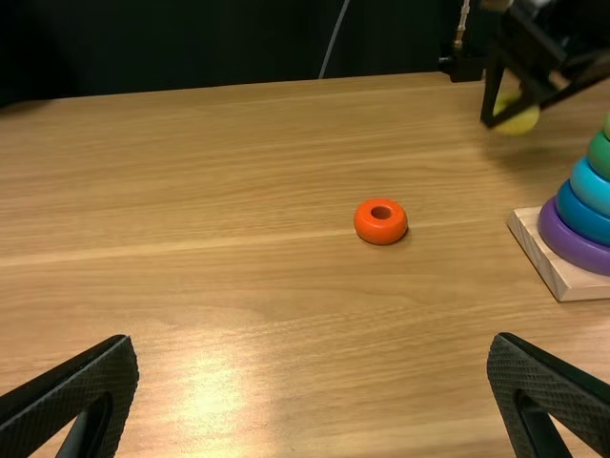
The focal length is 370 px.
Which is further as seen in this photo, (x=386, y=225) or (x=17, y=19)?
(x=17, y=19)

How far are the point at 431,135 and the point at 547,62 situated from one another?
180 mm

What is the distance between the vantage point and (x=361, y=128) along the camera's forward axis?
45.2cm

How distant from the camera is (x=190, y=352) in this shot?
23.6 centimetres

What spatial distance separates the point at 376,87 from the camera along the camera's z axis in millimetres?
548

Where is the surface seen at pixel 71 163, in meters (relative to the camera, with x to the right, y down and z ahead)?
(-0.267, -0.072, 0.418)

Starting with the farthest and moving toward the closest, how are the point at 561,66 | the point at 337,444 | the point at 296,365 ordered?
the point at 561,66 > the point at 296,365 > the point at 337,444

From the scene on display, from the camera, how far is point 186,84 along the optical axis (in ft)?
1.929

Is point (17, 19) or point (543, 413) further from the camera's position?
point (17, 19)

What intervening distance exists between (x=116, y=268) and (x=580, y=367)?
12.84 inches

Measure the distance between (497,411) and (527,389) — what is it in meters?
0.164

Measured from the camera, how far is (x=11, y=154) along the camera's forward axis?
440 millimetres

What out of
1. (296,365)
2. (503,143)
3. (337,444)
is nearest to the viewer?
(337,444)

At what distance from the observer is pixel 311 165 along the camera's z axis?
1.297ft

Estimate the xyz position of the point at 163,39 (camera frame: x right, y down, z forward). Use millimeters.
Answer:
(-215, -278, 548)

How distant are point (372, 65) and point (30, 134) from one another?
19.72 inches

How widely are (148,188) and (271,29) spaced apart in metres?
0.333

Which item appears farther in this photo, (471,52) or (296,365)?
(471,52)

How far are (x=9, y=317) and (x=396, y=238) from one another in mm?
291

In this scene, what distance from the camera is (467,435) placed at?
0.635ft

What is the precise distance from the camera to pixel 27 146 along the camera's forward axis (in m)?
0.453

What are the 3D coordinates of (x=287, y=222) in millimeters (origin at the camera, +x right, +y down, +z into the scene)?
(-18, -4, 327)

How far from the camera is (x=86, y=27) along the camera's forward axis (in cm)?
52.8
